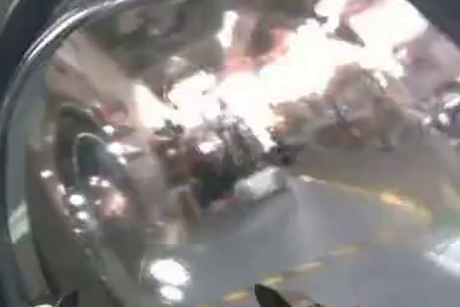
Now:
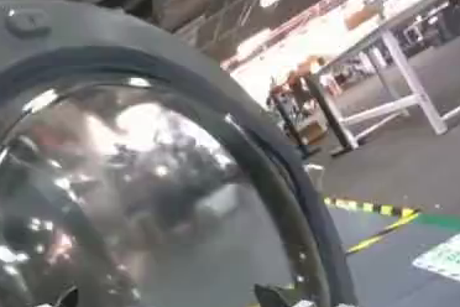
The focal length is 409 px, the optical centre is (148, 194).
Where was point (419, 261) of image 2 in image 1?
[428, 256]
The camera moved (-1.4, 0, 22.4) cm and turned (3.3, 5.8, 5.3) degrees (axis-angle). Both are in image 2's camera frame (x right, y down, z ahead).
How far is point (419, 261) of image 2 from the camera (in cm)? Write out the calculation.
In image 1: (428, 256)
Lens distortion: small
With the camera's turn undone = (428, 256) rotated by (-3.3, -5.8, -5.3) degrees = (378, 253)
Disparity in x = 378 - 419 = -41 px
Pixels from centre = 378 - 148 = 230 px
Depth = (focal length × move right - pixels from centre × move ahead) / disparity = (409 × (-1.4) - 230 × 22.4) / (-41) = (-572.6 - 5152) / (-41) = -5724.6 / (-41) = 139.6 cm
